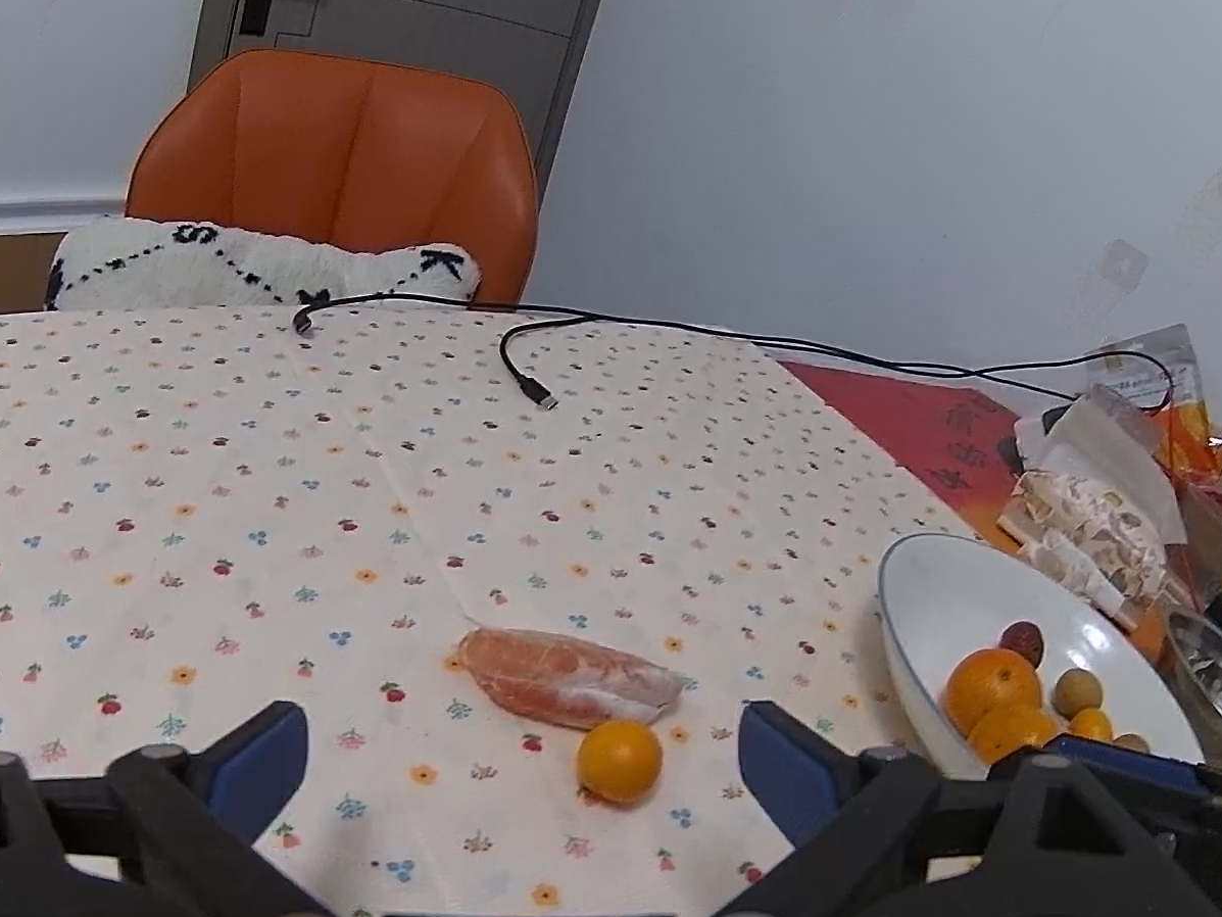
Since the small orange fruit at [622, 755] won't move, the white plate at [950, 593] must go to the left in the image to meet it.
the depth move for the small orange fruit at [622, 755] to reach the white plate at [950, 593], relative to the camera, is farther
Sliding the white plate at [950, 593] over to the small orange fruit at [622, 755] would move it in the image in this vertical direction: down.
